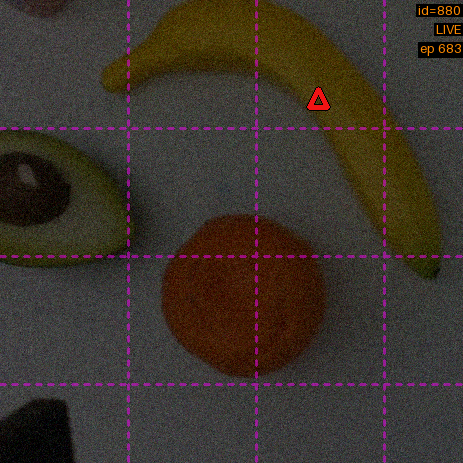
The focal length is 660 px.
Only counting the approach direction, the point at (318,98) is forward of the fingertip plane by 8.8 inches.
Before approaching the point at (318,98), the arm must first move 0.1 inches to the left and 1.0 inches up.
